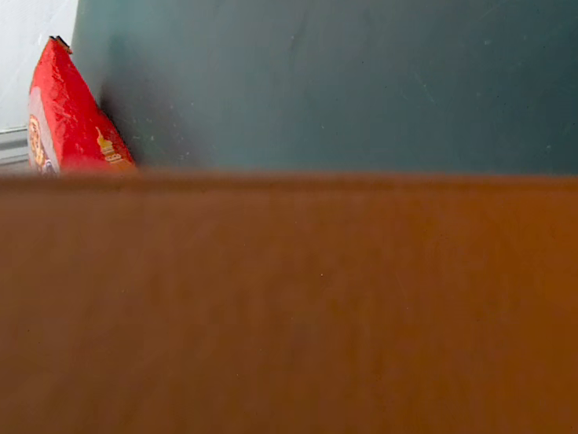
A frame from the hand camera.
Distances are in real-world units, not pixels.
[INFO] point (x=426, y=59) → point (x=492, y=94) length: 3cm.
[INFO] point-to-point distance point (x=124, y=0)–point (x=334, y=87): 27cm.
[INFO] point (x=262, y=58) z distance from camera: 30cm.
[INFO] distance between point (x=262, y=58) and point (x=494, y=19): 16cm.
